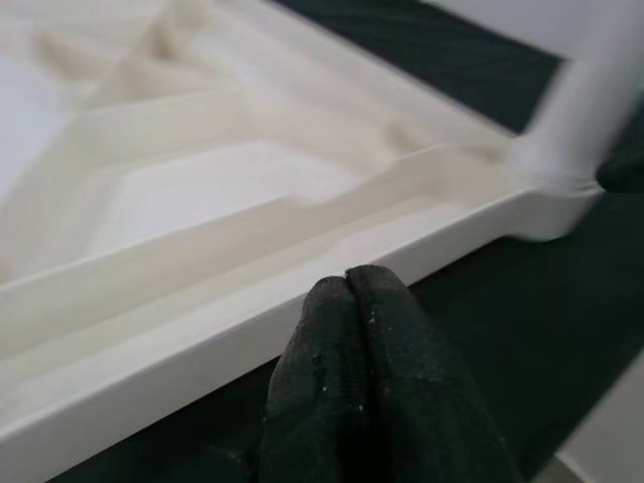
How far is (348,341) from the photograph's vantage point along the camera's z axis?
6.8 cm

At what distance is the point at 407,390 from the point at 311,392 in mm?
14

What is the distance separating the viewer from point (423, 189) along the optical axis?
0.771 feet

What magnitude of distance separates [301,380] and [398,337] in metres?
0.018

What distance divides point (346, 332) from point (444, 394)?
19 mm

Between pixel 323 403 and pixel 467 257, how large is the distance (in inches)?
7.72

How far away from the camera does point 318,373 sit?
0.198ft

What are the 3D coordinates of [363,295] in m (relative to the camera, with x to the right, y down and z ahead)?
(0.007, 0.011, 0.081)

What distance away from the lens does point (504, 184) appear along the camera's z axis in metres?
0.245

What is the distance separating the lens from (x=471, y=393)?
5.9 centimetres

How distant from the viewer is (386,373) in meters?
0.062

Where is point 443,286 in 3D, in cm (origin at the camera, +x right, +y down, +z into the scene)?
(6.2, 2.4, 21.5)

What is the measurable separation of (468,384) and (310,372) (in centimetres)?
2.3

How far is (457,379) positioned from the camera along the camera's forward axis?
0.060 metres

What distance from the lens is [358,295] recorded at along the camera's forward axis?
81 millimetres

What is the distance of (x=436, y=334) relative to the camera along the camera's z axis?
70mm

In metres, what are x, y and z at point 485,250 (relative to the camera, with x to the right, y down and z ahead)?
(0.095, 0.006, 0.245)
